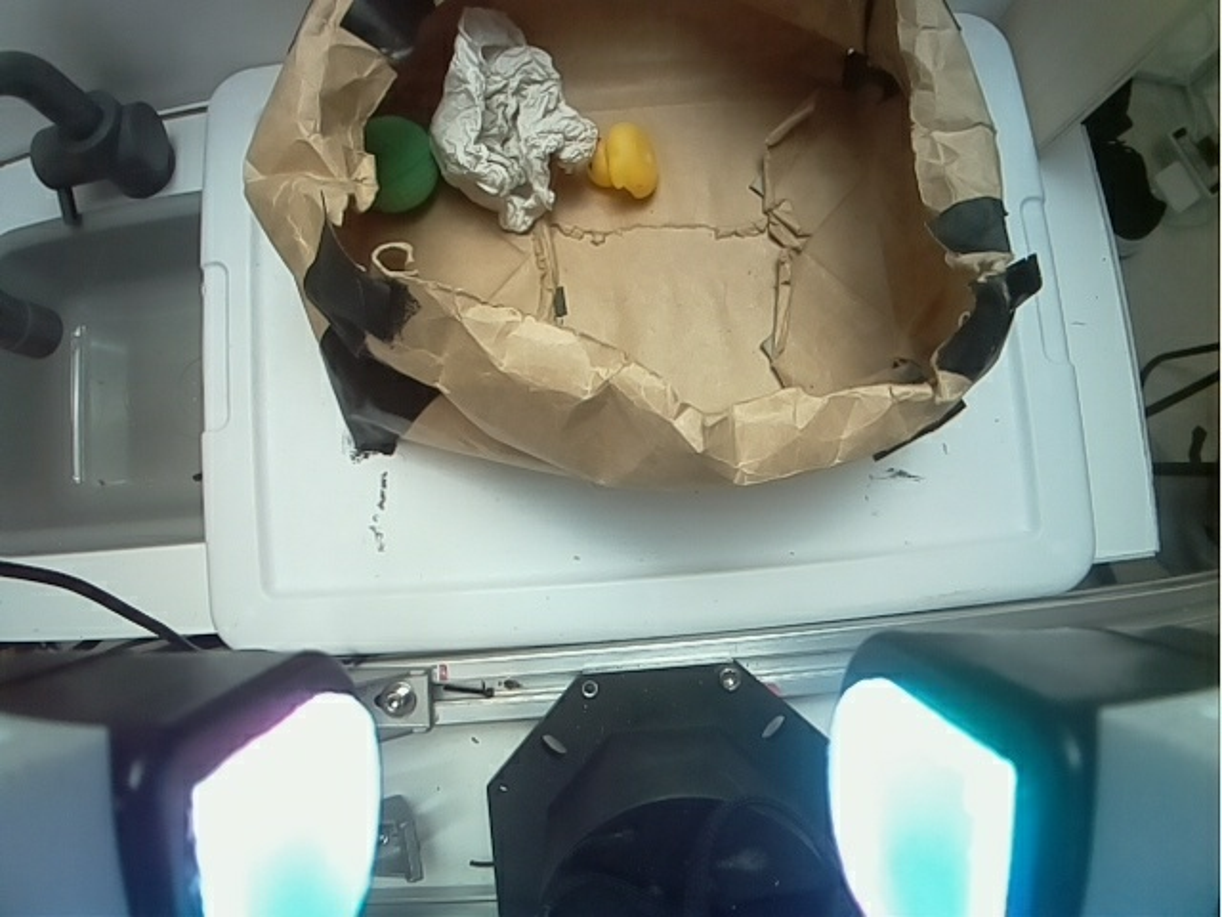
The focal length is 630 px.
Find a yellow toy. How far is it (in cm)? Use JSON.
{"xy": [623, 161], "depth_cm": 28.4}
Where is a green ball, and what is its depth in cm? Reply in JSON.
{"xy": [398, 165], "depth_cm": 28.0}
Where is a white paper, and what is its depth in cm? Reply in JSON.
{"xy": [499, 117], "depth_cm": 27.0}
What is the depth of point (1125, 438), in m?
0.280
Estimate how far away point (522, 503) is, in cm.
28.7
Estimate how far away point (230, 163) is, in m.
0.317
